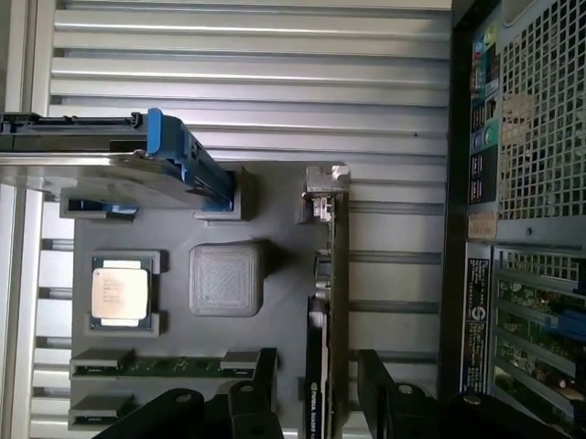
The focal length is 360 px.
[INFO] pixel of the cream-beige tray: not in this picture
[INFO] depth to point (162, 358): 28 cm
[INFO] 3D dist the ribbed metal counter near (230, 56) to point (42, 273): 24 cm
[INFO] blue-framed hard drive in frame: YES
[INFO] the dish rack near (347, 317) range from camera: no dish rack visible
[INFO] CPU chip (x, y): (121, 292)
